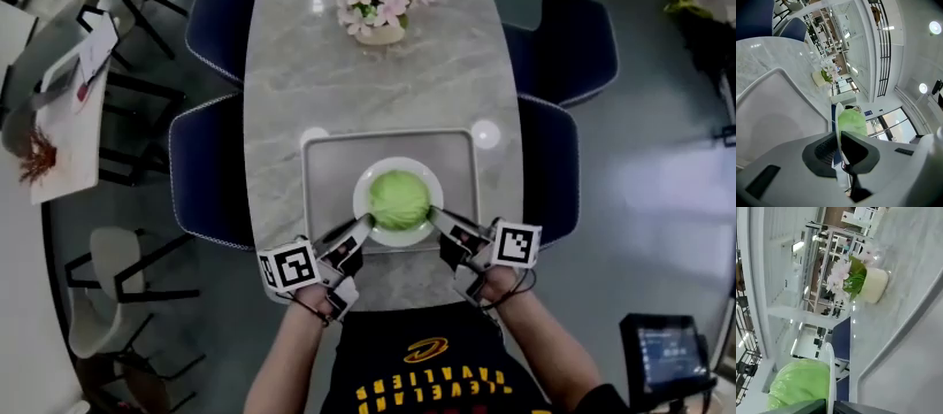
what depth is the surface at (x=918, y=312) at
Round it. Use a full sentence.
The distance from the camera to the surface at (x=918, y=312) is 21 centimetres.

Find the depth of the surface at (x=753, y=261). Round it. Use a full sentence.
Looking through the camera, the surface at (x=753, y=261) is about 240 centimetres away.

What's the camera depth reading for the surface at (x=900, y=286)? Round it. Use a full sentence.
In camera coordinates, the surface at (x=900, y=286) has a depth of 35 centimetres.

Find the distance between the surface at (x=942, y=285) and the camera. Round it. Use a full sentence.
Judging by eye, the surface at (x=942, y=285) is 18 centimetres from the camera.

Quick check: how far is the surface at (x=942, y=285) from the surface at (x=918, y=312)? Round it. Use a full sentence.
The direct distance between the surface at (x=942, y=285) and the surface at (x=918, y=312) works out to 6 centimetres.

